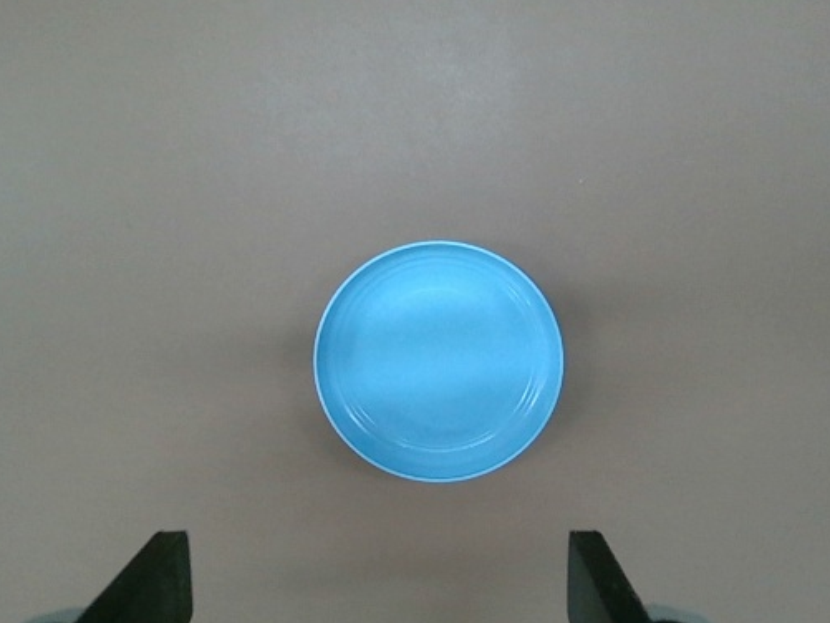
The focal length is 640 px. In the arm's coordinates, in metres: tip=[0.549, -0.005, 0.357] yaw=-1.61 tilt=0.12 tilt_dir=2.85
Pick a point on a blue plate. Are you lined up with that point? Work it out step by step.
Blue plate: pixel (439, 345)
Going straight down, the gripper lands at: (421, 288)
Error right in the image ≈ 0.014 m
Error up in the image ≈ -0.048 m
Image right, in the arm's axes = (cos(yaw), sin(yaw)) = (cos(-1.61), sin(-1.61)) = (-0.039, -0.999)
Image up, in the arm's axes = (-sin(yaw), cos(yaw)) = (0.999, -0.039)
Move = error right × image right + error up × image up = 0.014 × (-0.039, -0.999) + (-0.048) × (0.999, -0.039) = (-0.048, -0.012) m
Goal = tip + move = (0.549, -0.005) + (-0.048, -0.012) = (0.501, -0.017) m
Length of the move = √((-0.048)² + (-0.012)²) = 0.049 m
Lined up (within 0.02 m)? 0.049 ≥ 0.02, so no
